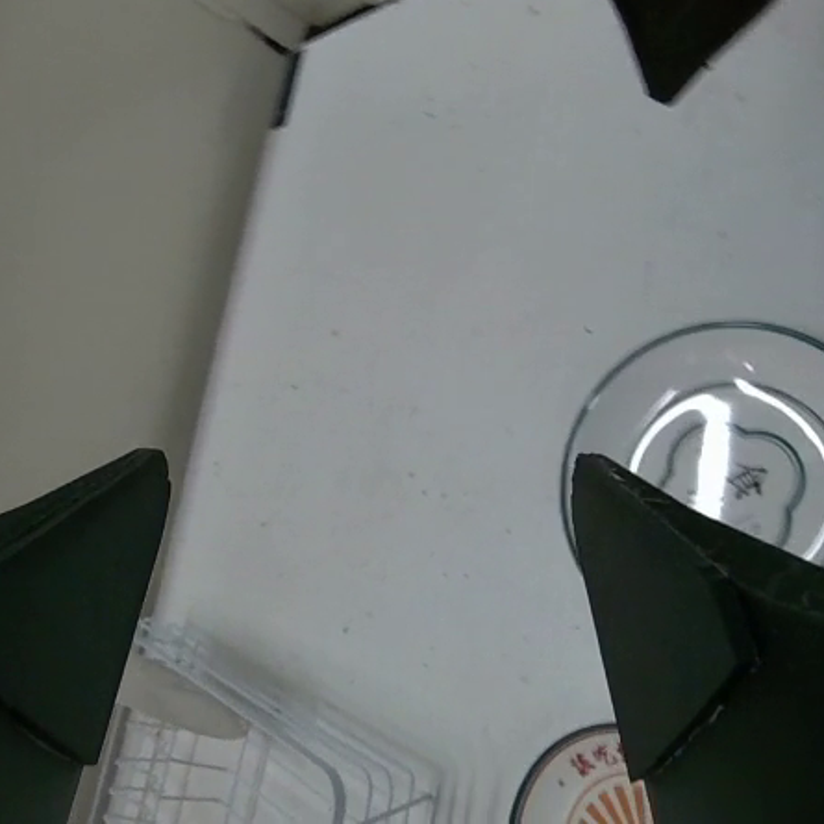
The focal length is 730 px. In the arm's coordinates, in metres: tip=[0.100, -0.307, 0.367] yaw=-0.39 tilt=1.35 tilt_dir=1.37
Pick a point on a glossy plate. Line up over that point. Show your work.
Glossy plate: pixel (758, 424)
Going straight down, the gripper lands at: (802, 605)
Gap right in the image ≈ -0.003 m
Gap up in the image ≈ 0.104 m
Image right, in the arm's axes = (cos(yaw), sin(yaw)) = (cos(-0.39), sin(-0.39)) = (0.925, -0.380)
Image up, in the arm's axes = (-sin(yaw), cos(yaw)) = (0.380, 0.925)
Move = gap right · image right + gap up · image up = -0.003 · (0.925, -0.380) + 0.104 · (0.380, 0.925) = (0.037, 0.097) m
Goal = tip + move = (0.100, -0.307) + (0.037, 0.097) = (0.137, -0.210) m
Length of the move = √(0.037² + 0.097²) = 0.104 m
Already lined up (within 0.02 m)? 0.104 ≥ 0.02, so no
